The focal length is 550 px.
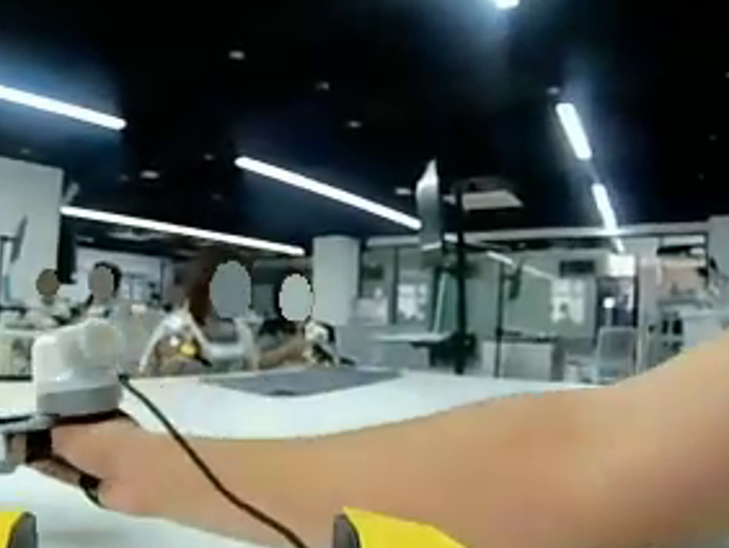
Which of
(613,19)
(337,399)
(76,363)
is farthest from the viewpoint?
(613,19)

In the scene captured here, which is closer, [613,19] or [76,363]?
[76,363]

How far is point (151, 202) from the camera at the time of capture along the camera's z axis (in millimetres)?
4790

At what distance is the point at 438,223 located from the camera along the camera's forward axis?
2.077m

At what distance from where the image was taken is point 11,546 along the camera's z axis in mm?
71

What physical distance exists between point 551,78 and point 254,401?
3422 millimetres

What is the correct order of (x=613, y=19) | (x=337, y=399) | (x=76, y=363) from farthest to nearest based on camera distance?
(x=613, y=19), (x=337, y=399), (x=76, y=363)

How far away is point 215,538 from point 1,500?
0.219 metres

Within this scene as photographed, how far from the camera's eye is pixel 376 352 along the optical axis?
224.4 cm

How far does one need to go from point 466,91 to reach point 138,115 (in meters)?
2.554

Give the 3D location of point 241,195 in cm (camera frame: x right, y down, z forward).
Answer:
(-119.9, -78.0, 526.9)

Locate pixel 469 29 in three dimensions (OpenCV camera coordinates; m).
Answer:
(0.717, -1.441, 3.074)

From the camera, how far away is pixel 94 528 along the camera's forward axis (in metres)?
0.405

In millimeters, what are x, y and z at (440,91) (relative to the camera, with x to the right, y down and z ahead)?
(619, -1313, 3886)

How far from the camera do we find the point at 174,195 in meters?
4.940

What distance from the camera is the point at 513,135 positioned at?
15.362 feet

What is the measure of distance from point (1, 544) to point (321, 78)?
12.618 ft

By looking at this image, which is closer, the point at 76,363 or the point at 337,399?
the point at 76,363

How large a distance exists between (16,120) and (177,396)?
390.9 cm

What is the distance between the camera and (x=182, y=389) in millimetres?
1259

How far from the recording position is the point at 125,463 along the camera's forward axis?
0.308m

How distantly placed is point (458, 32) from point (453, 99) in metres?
0.901
